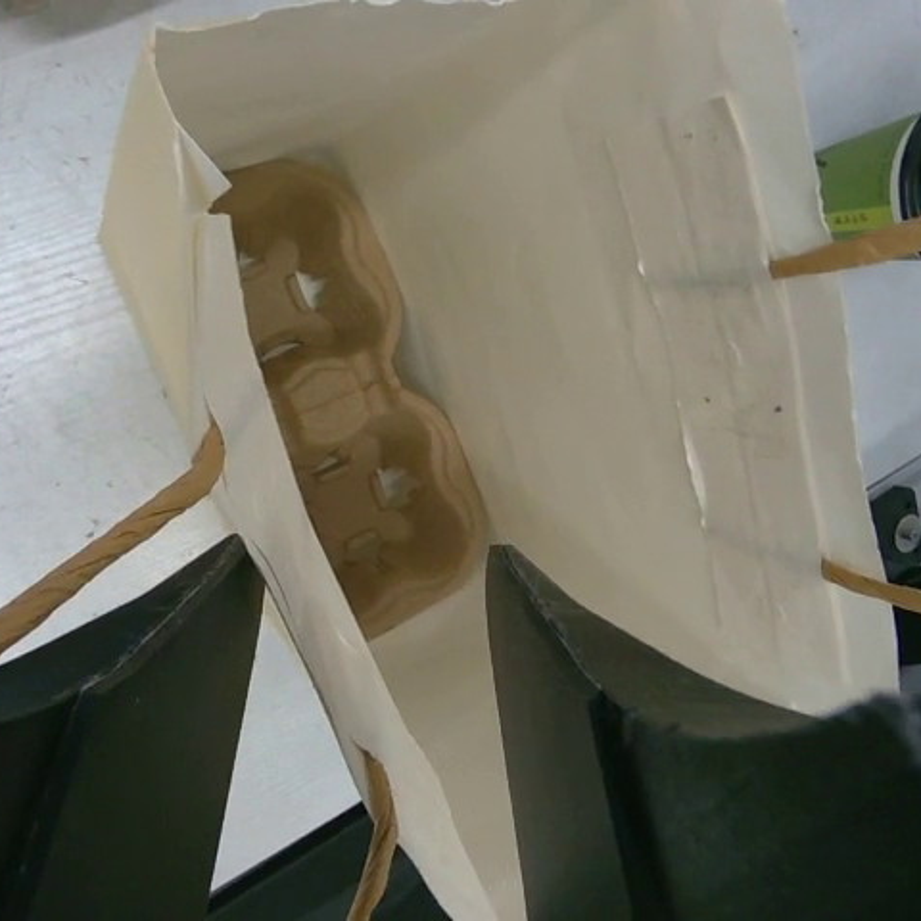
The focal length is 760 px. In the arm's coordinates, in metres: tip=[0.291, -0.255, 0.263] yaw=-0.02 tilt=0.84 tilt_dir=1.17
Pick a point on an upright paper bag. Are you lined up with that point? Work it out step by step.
Upright paper bag: pixel (632, 384)
Spot straight below the gripper: (201, 445)
Offset right in the image ≈ 0.099 m
Offset up in the image ≈ 0.034 m
Image right, in the arm's axes = (cos(yaw), sin(yaw)) = (cos(-0.02), sin(-0.02)) = (1.000, -0.020)
Image up, in the arm's axes = (-sin(yaw), cos(yaw)) = (0.020, 1.000)
Move = offset right · image right + offset up · image up = 0.099 · (1.000, -0.020) + 0.034 · (0.020, 1.000) = (0.100, 0.032) m
New position = tip + move = (0.291, -0.255) + (0.100, 0.032) = (0.391, -0.223) m
Distance to move = √(0.100² + 0.032²) = 0.105 m
Lined up (within 0.02 m)? 0.105 ≥ 0.02, so no
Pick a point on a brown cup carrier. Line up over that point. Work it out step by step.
Brown cup carrier: pixel (344, 442)
Spot straight below the gripper: (201, 445)
Offset right in the image ≈ 0.060 m
Offset up in the image ≈ 0.004 m
Image right, in the arm's axes = (cos(yaw), sin(yaw)) = (cos(-0.02), sin(-0.02)) = (1.000, -0.020)
Image up, in the arm's axes = (-sin(yaw), cos(yaw)) = (0.020, 1.000)
Move = offset right · image right + offset up · image up = 0.060 · (1.000, -0.020) + 0.004 · (0.020, 1.000) = (0.060, 0.003) m
New position = tip + move = (0.291, -0.255) + (0.060, 0.003) = (0.351, -0.252) m
Distance to move = √(0.060² + 0.003²) = 0.060 m
Already lined up (within 0.02 m)? 0.060 ≥ 0.02, so no
